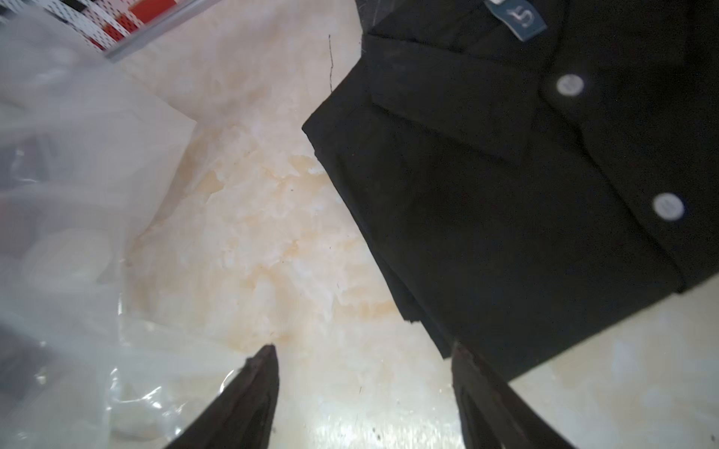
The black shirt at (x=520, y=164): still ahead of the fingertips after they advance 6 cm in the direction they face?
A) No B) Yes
B
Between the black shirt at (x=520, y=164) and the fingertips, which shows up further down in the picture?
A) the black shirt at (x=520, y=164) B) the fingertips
B
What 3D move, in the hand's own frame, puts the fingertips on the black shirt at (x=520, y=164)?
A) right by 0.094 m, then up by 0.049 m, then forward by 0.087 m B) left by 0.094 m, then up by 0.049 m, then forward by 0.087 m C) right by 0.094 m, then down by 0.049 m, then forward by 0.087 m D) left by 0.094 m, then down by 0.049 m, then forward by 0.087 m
A
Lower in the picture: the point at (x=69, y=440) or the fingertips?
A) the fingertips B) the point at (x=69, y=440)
B
